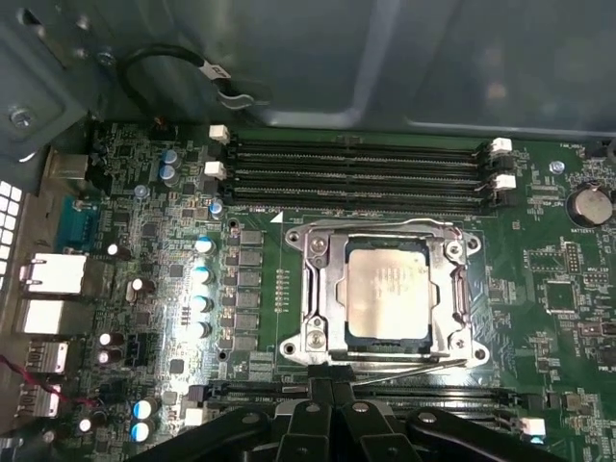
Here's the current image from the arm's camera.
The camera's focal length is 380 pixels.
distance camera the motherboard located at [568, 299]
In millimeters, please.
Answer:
199
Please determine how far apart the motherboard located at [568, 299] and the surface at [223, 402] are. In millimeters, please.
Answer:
183
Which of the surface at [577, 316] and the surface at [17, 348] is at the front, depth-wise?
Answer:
surface at [17, 348]
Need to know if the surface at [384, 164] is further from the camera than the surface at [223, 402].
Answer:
Yep
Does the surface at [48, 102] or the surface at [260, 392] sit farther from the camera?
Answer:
surface at [260, 392]
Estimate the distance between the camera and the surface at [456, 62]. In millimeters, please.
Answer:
163
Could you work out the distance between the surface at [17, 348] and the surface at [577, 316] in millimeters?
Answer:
269
